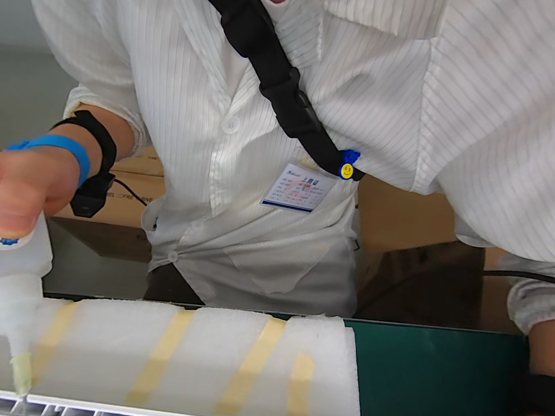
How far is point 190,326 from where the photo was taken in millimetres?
166

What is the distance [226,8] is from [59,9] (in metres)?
0.18

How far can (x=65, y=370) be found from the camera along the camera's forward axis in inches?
5.72

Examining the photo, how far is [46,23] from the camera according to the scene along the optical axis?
0.745ft

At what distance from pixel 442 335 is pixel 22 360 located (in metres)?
0.28

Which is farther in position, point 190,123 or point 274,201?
point 274,201

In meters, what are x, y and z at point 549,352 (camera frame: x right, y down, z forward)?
(0.198, 0.105, 0.171)

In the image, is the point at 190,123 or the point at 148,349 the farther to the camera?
the point at 190,123

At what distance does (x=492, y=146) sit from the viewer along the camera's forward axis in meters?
0.18

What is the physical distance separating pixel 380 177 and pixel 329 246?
20.9 centimetres

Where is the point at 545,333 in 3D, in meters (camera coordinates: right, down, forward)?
(0.204, 0.095, 0.179)

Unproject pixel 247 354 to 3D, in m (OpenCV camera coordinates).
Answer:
(-0.020, 0.097, 0.156)

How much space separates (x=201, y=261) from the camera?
40.7 cm

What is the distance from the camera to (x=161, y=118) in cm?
21.5

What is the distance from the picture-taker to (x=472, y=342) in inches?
7.67

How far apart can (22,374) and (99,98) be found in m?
0.31

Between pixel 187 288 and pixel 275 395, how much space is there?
306 millimetres

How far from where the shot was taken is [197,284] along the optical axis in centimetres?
40.2

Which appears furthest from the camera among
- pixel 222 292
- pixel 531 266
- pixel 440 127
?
pixel 222 292

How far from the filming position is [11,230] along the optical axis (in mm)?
134

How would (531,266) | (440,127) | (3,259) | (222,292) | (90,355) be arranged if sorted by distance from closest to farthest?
(3,259), (90,355), (440,127), (531,266), (222,292)

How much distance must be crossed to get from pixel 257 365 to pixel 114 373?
0.09 m
